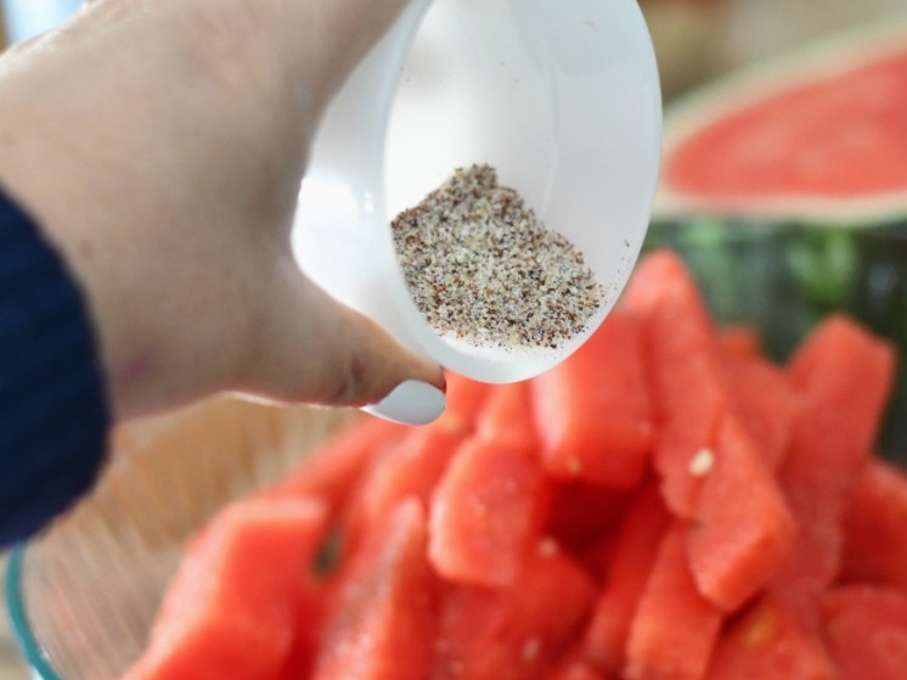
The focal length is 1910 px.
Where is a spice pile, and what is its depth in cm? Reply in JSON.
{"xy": [494, 267], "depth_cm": 34.1}
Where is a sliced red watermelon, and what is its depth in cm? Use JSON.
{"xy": [831, 445], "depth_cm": 44.0}
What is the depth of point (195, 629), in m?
0.40
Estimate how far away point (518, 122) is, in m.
0.34
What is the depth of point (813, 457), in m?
0.44
